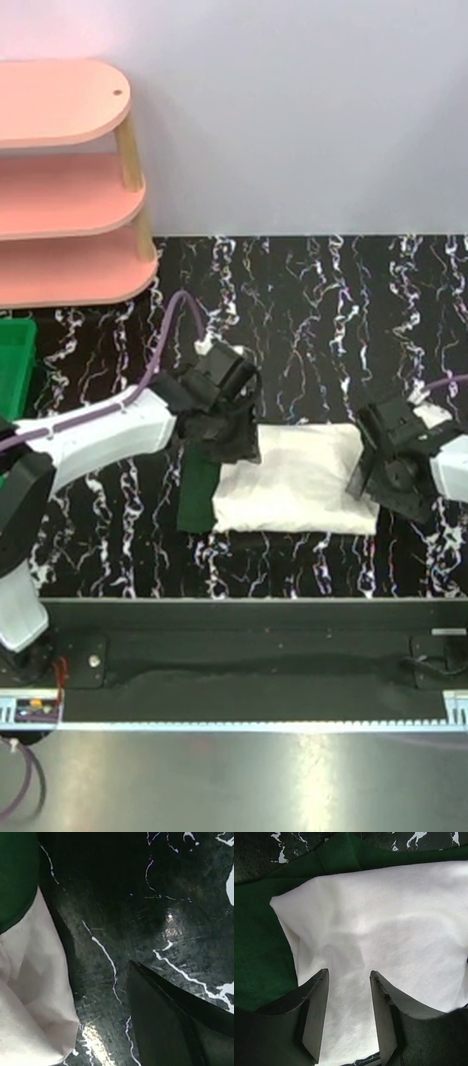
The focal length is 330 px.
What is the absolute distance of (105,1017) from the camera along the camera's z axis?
0.643ft

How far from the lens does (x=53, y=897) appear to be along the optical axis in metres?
0.158

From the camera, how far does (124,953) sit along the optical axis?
0.571 ft

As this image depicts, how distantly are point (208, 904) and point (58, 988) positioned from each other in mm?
83

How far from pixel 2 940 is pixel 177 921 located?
84 millimetres

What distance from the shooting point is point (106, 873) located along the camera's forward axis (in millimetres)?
153

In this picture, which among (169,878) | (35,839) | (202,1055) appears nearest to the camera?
(202,1055)

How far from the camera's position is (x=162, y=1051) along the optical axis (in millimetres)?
105

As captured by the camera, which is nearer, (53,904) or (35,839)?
(35,839)

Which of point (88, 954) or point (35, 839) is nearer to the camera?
point (35, 839)

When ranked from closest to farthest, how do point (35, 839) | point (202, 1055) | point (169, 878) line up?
point (202, 1055) → point (35, 839) → point (169, 878)

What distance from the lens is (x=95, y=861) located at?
0.150 metres

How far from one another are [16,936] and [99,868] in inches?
1.94

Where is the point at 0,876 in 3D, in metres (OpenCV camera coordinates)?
(-0.049, -0.030, 0.132)

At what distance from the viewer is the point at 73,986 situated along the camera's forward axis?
18.5 centimetres

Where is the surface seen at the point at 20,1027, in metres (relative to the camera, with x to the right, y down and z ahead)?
(-0.046, 0.037, 0.154)

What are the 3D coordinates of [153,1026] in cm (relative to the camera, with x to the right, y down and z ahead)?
(1.1, 2.5, 11.4)

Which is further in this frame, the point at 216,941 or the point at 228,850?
the point at 216,941

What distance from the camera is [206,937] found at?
6.69 inches

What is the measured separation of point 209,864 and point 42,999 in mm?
102

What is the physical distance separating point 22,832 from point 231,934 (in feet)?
0.356

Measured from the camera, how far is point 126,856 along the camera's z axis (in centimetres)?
14.9
